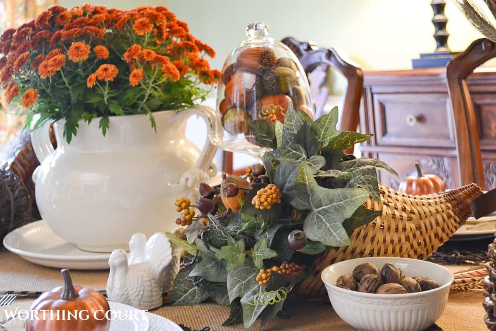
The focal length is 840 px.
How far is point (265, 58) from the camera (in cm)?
147.3
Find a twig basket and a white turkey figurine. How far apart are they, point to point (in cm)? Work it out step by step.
Twig basket: at (400, 229), depth ~ 115.8 cm
White turkey figurine: at (140, 271), depth ~ 118.4 cm
Offset in the image plane ~ 36.5 cm
Depth offset = 118.4 - 115.8 = 2.6 cm
Straight-line distance = sqrt(offset in the image plane**2 + depth offset**2) = sqrt(36.5**2 + 2.6**2) = 36.6 cm
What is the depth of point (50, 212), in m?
1.411
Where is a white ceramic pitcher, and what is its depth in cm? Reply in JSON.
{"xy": [119, 176], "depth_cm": 138.3}
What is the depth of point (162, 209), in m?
1.402
